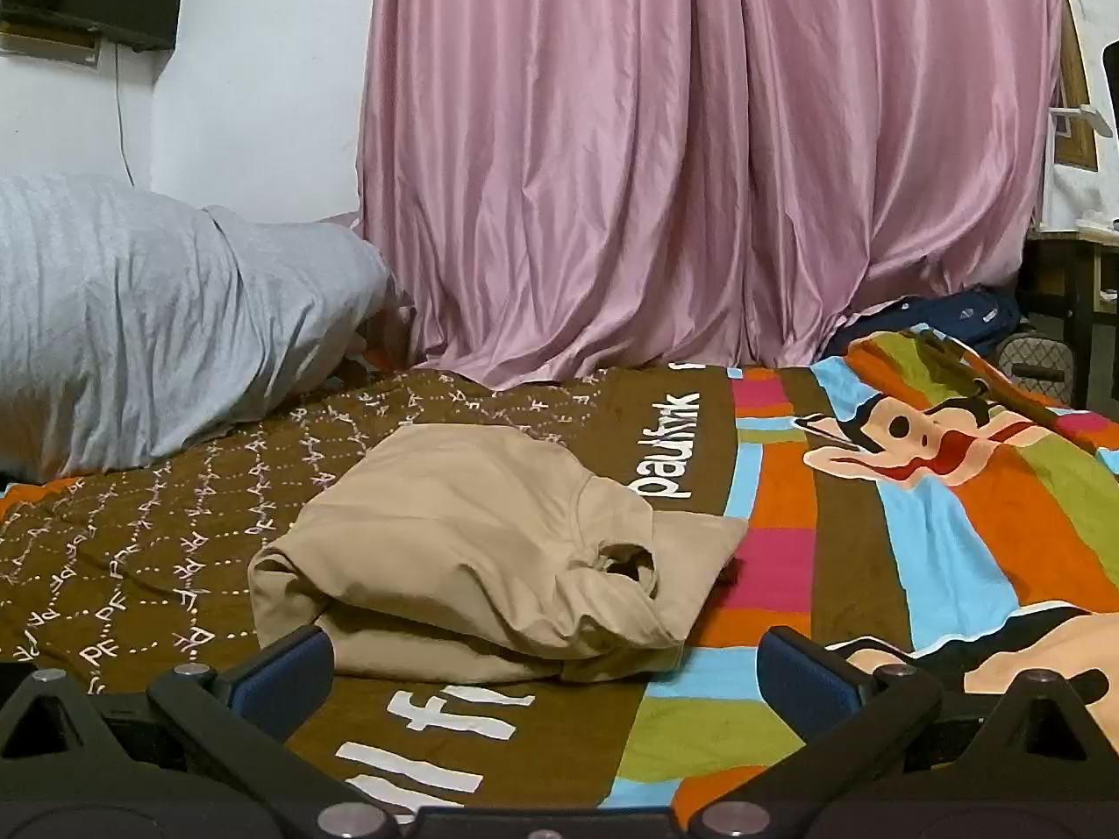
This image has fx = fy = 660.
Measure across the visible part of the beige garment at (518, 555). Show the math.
Actual span ≈ 27.1 cm
Endpoints: (265, 547), (726, 562)
Span in pixels = √((726 - 265)² + (562 - 547)²) = 461 px
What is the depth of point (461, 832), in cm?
5.4
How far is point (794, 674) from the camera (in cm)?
11.1
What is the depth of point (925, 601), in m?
0.372
